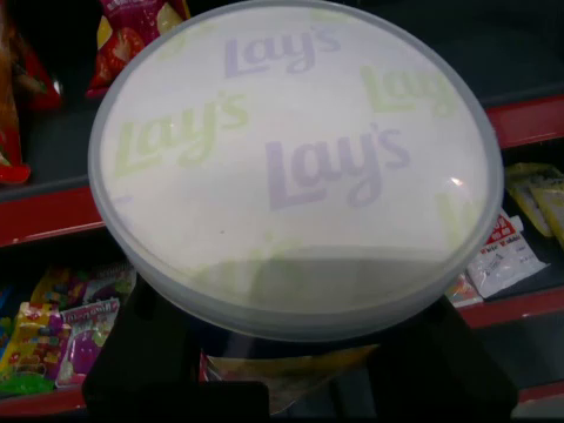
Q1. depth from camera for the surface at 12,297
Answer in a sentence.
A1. The camera sees the surface at 12,297 at a depth of 73.1 centimetres.

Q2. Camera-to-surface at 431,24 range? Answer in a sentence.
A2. From the lens, the surface at 431,24 is about 51.5 centimetres away.

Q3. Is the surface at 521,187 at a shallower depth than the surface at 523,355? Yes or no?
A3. yes

